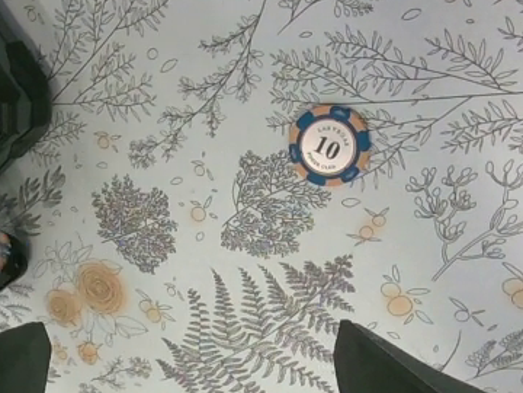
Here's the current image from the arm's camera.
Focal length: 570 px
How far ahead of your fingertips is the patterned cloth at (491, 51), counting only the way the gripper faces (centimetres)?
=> about 14.1 cm
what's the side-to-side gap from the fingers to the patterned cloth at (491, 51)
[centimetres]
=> 12.8 cm to the right
